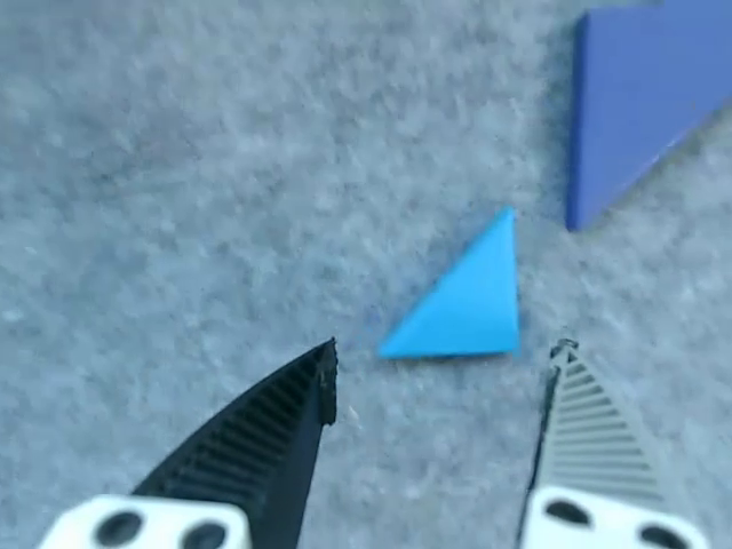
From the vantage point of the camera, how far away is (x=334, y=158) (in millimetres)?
127

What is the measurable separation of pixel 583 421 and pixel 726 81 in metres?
0.077

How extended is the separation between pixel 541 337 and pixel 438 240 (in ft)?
0.117

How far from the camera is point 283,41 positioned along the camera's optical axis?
0.406 ft

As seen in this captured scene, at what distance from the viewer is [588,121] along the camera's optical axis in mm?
113

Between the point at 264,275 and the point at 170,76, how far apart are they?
5.6cm

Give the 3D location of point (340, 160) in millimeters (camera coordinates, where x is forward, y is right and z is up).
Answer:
(127, -7, 28)

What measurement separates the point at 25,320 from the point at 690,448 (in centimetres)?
18.9

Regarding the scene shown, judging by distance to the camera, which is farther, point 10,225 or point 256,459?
point 10,225

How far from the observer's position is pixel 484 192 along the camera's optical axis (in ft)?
0.403

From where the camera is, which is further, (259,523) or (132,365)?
(132,365)

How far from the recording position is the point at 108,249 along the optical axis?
0.481 ft

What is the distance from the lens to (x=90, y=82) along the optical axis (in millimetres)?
136

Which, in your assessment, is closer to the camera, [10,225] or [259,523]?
[259,523]

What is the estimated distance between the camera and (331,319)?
141 mm

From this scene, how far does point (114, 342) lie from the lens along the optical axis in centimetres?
15.4

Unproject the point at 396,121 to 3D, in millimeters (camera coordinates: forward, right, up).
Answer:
(123, 7, 36)
